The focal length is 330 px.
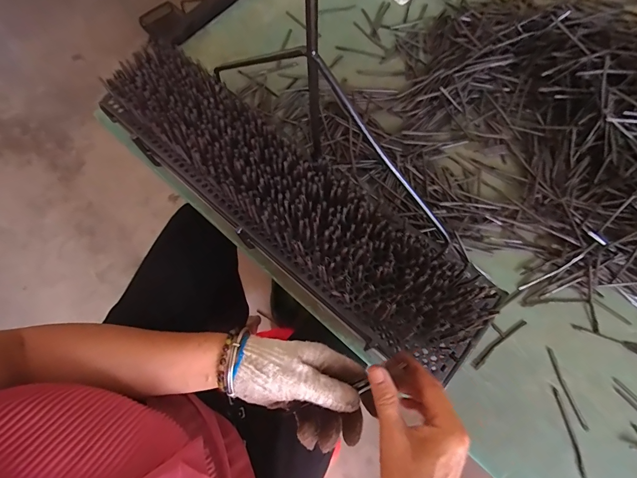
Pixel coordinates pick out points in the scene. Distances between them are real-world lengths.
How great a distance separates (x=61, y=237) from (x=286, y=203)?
1174 millimetres

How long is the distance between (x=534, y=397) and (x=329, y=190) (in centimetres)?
37.1

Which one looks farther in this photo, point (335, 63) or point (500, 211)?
point (335, 63)

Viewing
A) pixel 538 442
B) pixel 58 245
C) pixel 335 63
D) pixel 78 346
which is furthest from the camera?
pixel 58 245

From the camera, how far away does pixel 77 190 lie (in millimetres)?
1250

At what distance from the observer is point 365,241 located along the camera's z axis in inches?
14.29

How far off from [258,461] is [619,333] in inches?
19.76

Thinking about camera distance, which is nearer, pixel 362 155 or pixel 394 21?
pixel 362 155

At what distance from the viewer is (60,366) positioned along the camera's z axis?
0.28 meters

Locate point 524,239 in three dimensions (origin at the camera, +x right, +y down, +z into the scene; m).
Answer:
(0.303, 0.000, 0.478)

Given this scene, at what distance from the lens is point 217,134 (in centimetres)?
42.3

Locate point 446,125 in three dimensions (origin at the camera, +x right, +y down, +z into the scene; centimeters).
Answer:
(21.4, -19.1, 54.6)

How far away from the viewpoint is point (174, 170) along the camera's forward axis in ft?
1.49

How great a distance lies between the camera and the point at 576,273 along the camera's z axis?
17.70 inches

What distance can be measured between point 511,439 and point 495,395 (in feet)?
0.17

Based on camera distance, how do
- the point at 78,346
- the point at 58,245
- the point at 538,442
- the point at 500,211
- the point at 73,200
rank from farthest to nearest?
the point at 73,200
the point at 58,245
the point at 500,211
the point at 538,442
the point at 78,346

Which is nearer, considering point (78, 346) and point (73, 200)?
point (78, 346)

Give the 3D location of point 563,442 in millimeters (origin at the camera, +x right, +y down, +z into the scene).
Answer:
(299, 249, 398)

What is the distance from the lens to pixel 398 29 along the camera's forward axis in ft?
2.08

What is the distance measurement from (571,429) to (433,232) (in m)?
0.29

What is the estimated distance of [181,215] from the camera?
61.3 centimetres

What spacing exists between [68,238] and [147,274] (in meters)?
0.78

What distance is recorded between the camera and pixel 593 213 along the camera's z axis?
0.47 m
